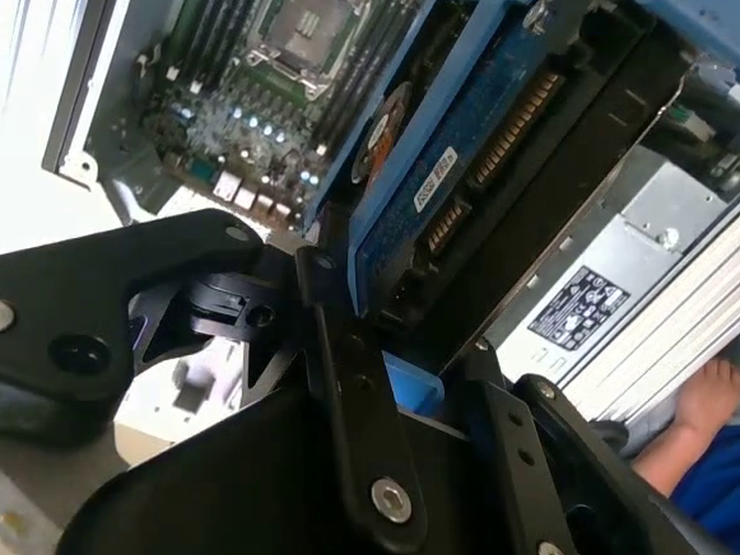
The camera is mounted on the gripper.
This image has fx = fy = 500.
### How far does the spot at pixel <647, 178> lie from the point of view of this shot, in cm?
Approximately 33.9 centimeters.

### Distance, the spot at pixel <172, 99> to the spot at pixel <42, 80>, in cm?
Best guess: 12.2 centimeters.

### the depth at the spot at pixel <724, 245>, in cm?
Its depth is about 35.9 centimeters.

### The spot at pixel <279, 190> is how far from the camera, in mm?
Its depth is about 472 millimeters.

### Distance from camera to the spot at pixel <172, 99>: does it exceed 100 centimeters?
No

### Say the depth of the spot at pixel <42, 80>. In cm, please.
Close to 44.0 centimeters.

